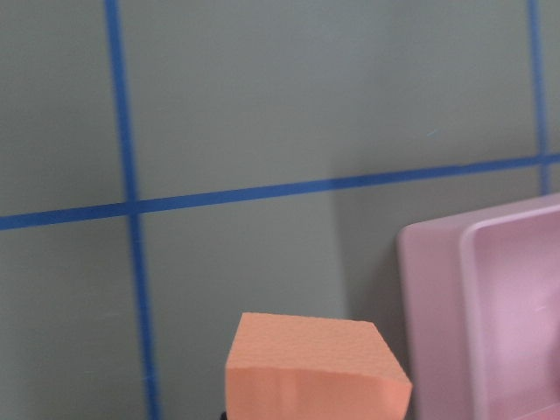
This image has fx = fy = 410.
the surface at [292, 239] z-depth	14.0 inches
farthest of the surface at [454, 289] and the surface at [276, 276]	The surface at [276, 276]
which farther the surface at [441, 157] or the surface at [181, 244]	The surface at [441, 157]
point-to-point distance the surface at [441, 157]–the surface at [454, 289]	5.5 inches
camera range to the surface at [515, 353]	16.4 inches
